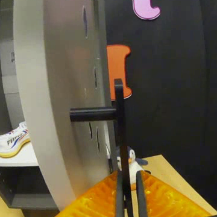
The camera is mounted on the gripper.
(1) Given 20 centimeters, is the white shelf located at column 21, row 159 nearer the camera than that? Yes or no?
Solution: no
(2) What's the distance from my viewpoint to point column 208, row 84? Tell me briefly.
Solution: Point column 208, row 84 sits about 87.5 centimeters away.
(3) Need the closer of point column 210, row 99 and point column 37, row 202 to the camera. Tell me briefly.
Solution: I'd say point column 37, row 202.
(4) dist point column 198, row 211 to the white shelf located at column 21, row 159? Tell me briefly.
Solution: Best guess: 50.8 centimeters.
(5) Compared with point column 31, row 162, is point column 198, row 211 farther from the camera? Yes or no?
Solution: no
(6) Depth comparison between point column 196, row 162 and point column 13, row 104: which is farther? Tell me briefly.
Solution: Point column 196, row 162 is the more distant one.
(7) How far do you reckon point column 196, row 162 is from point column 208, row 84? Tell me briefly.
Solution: 51.1 centimeters
